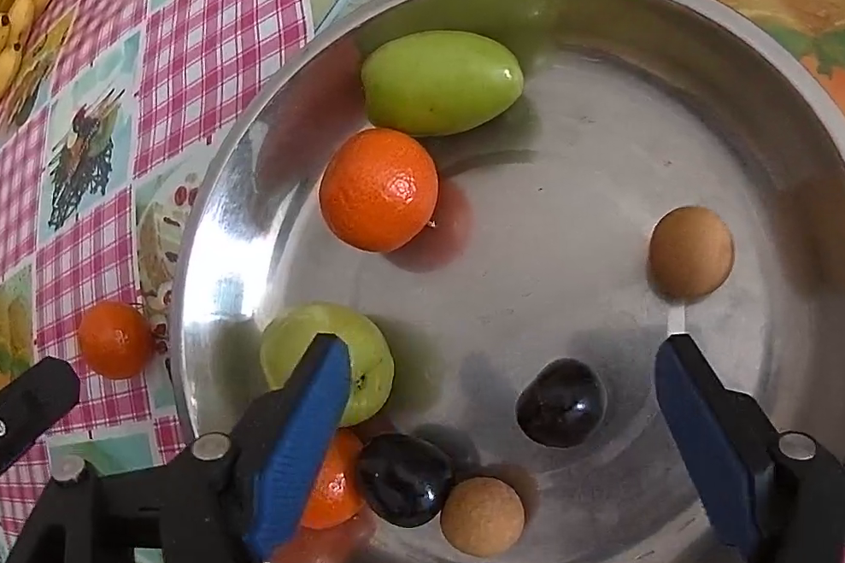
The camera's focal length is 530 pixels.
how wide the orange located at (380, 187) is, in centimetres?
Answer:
It measures about 3.7 cm.
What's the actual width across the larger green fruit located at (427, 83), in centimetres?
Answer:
3.5 cm
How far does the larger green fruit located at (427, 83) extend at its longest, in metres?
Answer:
My estimate is 0.053 m.
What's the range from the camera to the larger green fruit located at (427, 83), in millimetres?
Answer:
165 mm, roughly.
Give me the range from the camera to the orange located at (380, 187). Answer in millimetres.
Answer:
Depth: 156 mm.
